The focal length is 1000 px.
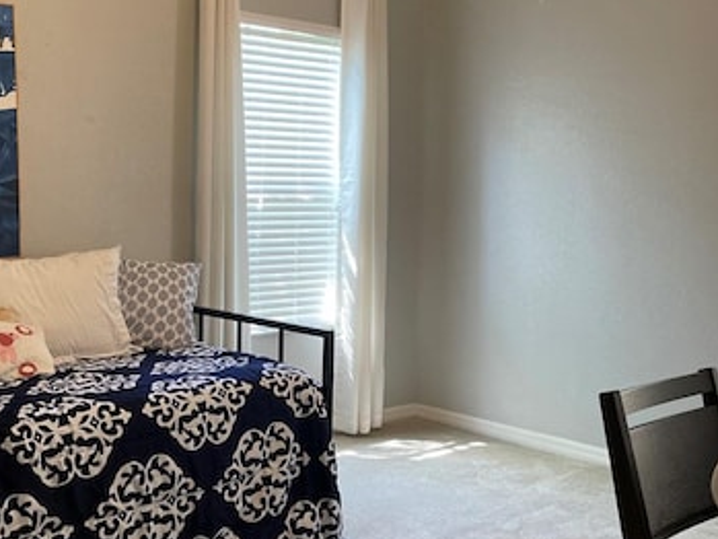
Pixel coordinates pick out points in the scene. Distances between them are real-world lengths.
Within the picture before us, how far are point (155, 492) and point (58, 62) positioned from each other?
5.37 ft

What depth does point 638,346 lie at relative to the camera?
4018mm

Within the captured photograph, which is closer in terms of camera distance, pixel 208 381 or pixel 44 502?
pixel 44 502

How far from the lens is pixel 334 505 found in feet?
10.2

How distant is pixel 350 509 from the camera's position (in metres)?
3.49

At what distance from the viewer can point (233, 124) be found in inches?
151

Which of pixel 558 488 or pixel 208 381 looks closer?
pixel 208 381

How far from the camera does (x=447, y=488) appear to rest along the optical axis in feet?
12.3

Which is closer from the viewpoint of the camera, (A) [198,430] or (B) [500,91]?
(A) [198,430]

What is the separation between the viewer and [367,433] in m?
4.45

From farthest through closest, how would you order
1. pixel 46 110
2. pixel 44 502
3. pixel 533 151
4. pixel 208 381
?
pixel 533 151 → pixel 46 110 → pixel 208 381 → pixel 44 502

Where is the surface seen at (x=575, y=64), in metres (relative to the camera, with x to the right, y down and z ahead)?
(0.88, -0.84, 4.14)

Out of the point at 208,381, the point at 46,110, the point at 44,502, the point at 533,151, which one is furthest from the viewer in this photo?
the point at 533,151

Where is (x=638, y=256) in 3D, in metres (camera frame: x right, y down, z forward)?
(1.09, -0.05, 3.99)

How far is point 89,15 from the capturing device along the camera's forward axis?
3.52 m

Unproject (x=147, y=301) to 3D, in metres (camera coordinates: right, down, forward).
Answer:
(-0.73, 0.11, 3.37)

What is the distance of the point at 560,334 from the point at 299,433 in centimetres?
164

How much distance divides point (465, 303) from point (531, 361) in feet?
1.41

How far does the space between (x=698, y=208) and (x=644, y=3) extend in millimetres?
821

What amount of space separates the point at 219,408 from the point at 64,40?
151 cm

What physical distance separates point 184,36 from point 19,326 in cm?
143

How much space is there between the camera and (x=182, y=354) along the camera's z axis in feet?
10.7

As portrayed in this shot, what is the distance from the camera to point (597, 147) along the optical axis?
409cm
